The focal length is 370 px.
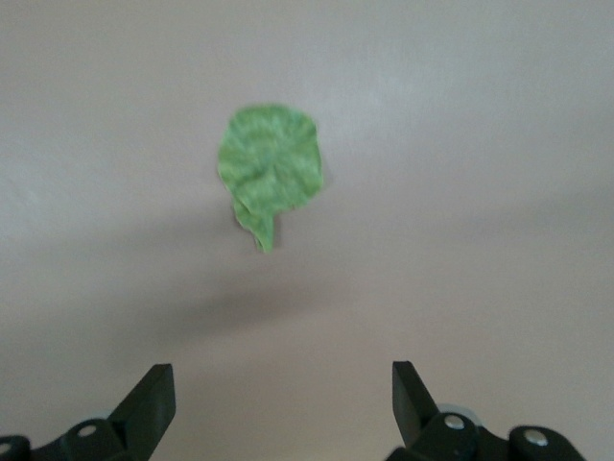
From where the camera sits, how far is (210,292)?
406 mm

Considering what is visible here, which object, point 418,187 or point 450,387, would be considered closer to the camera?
point 418,187

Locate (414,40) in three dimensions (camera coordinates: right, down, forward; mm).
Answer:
(103, -187, 360)

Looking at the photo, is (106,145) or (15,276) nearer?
(106,145)

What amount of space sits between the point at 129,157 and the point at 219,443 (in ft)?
1.130

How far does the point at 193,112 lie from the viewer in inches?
14.49

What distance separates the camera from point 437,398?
44.1 cm

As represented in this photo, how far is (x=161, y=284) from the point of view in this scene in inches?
15.84

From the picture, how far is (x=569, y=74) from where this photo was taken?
1.217 feet

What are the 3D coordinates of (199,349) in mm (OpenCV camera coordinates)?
(-125, 132, 419)

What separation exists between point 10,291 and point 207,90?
0.305 m

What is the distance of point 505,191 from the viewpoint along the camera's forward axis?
0.393 m

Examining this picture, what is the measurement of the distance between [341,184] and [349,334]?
6.66 inches

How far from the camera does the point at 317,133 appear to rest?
0.376 m

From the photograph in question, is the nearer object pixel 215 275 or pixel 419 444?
pixel 419 444

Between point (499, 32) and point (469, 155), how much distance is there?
4.73 inches

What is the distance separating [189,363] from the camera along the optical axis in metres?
0.422

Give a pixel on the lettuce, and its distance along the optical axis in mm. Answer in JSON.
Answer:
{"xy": [270, 168], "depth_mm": 377}
